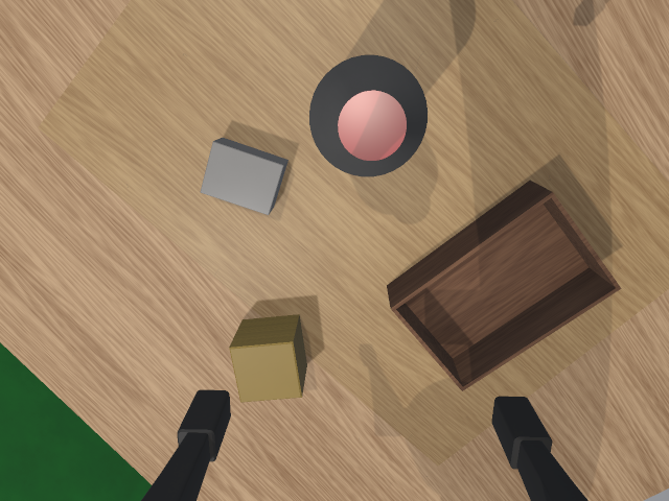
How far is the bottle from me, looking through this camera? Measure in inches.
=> 8.5in
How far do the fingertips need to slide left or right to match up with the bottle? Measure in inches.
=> Right 0.2in
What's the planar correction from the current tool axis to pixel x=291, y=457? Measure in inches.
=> Left 2.3in, then down 10.7in
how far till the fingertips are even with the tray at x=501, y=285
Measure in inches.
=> 11.1in
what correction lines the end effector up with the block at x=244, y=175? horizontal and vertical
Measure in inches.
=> Left 3.3in, then up 1.0in
